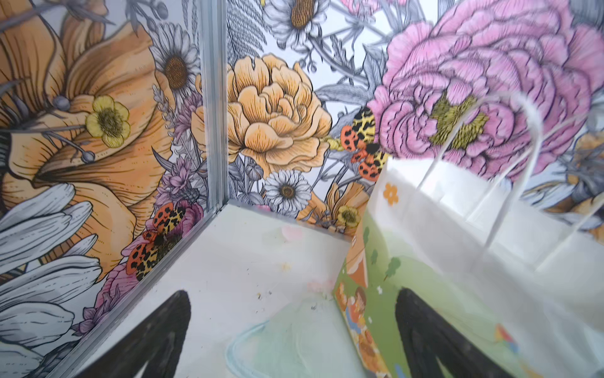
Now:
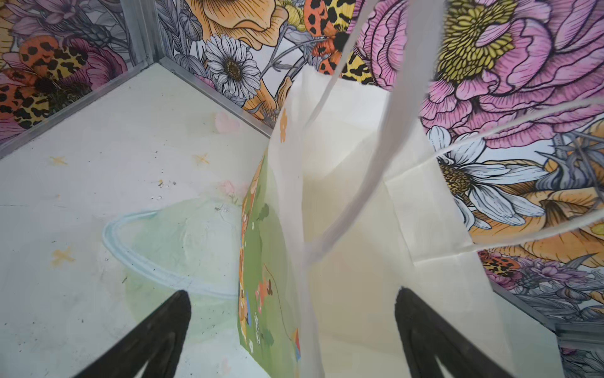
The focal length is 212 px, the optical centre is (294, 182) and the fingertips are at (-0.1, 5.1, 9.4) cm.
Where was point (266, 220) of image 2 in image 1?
[401, 269]
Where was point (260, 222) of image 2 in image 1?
[391, 277]
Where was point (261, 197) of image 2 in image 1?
[382, 257]
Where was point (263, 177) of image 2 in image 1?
[375, 242]
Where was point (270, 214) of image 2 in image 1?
[403, 262]
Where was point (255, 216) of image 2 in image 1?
[379, 279]
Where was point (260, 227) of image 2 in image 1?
[394, 281]
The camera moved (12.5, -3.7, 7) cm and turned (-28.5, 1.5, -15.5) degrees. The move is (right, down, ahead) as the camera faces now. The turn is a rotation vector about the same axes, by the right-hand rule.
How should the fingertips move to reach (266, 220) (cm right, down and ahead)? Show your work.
Same point in image 1: (401, 269)
Lens distortion: small
With the camera's turn undone = (401, 269) rotated by (28.5, -1.5, 15.5) degrees = (374, 182)
Shift in x = 374 - 266 = 108 px
Pixels from centre = 374 - 294 = 80 px
Depth = (focal length * move right - pixels from centre * move ahead) / shift = (212 * 12.5 - 80 * 7) / 108 = (2650 - 560) / 108 = 2090 / 108 = 19.4 cm
Right of the camera ≈ -2.5 cm
Down from the camera ≈ 3.3 cm
From the fingertips = (right, down, depth) - fingertips = (-2.5, 3.3, 19.4) - (-0.1, 5.1, 9.4) = (-2.4, -1.8, 10.0) cm
Would the fingertips close on that exact spot? no
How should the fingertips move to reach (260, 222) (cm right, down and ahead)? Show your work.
Same point in image 1: (391, 277)
Lens distortion: small
With the camera's turn undone = (391, 277) rotated by (28.5, -1.5, 15.5) degrees = (362, 185)
Shift in x = 362 - 260 = 102 px
Pixels from centre = 362 - 294 = 68 px
Depth = (focal length * move right - pixels from centre * move ahead) / shift = (212 * 12.5 - 68 * 7) / 102 = (2650 - 476) / 102 = 2174 / 102 = 21.3 cm
Right of the camera ≈ -3.4 cm
Down from the camera ≈ 3.7 cm
From the fingertips = (right, down, depth) - fingertips = (-3.4, 3.7, 21.3) - (-0.1, 5.1, 9.4) = (-3.3, -1.4, 11.9) cm
Would the fingertips close on that exact spot? no
